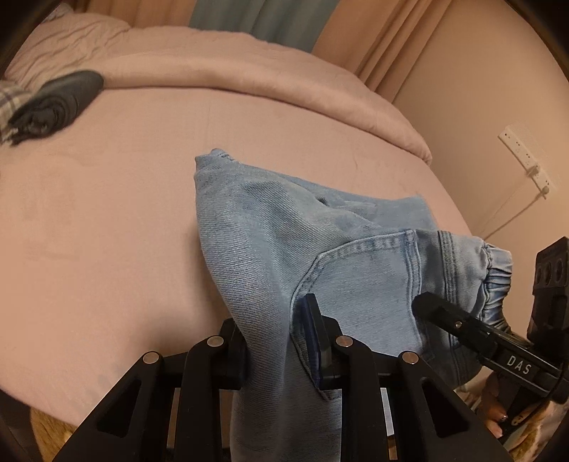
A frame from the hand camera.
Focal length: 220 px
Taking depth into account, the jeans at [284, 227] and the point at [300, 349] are 2.8 inches apart.
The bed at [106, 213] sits 7.4 inches from the camera.
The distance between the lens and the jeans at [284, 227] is 5.1 inches.
